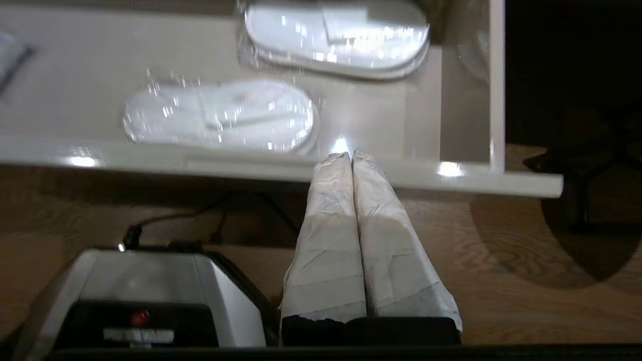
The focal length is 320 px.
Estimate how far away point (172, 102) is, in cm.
44.7
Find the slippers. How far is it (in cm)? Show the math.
Pixel: (220, 118)
Endpoints: (125, 106), (317, 119)
Size in pixels = sqrt((317 - 125)^2 + (119 - 106)^2) = 192 px
Physical size: about 27.4 cm
Distance = focal length * physical size / size in pixels = 320 * 27.4 / 192 = 45.7 cm
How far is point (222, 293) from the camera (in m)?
0.592
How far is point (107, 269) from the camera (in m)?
0.590
